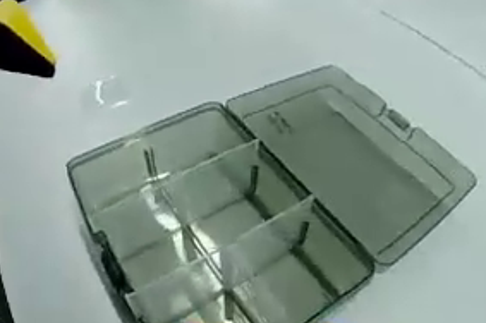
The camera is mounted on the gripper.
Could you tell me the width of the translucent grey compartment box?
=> 16.5 centimeters or so.
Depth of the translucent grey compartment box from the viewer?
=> 24.7 centimeters or so.
